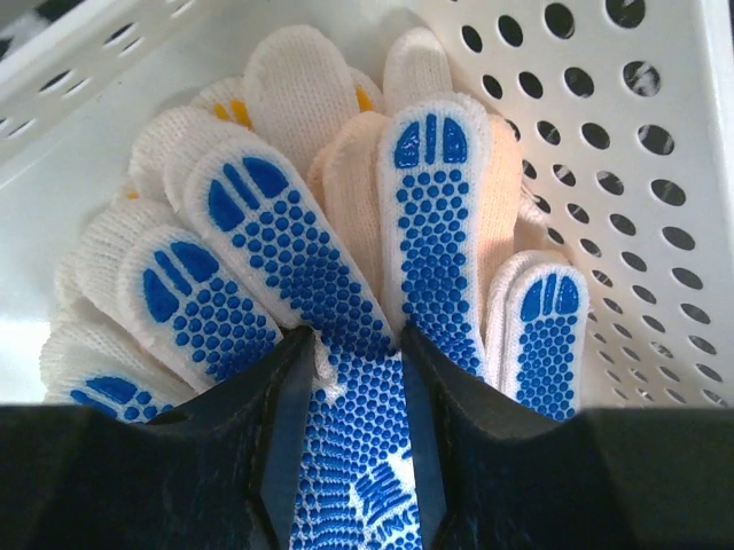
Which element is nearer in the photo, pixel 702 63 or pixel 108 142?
pixel 702 63

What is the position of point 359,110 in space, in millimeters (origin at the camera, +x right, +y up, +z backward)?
(0, 50, -132)

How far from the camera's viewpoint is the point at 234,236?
117mm

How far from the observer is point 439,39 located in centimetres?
13.9

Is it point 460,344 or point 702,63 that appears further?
point 460,344

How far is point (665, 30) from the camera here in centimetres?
8.5

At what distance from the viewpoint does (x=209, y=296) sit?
0.12 m

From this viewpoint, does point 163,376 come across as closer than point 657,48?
No

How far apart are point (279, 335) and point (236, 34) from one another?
86mm

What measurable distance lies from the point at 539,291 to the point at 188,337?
10.8 cm

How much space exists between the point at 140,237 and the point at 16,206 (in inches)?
1.76

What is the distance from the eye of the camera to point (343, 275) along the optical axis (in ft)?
0.42

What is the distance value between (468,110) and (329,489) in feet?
0.41

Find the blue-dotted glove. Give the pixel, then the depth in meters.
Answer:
(430, 228), 0.133 meters

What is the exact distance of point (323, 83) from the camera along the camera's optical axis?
127 mm

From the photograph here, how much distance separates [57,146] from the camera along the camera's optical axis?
12.0cm

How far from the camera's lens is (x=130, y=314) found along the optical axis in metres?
0.11

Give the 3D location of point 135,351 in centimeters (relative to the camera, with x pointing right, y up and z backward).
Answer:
(-6.1, -2.0, -12.2)
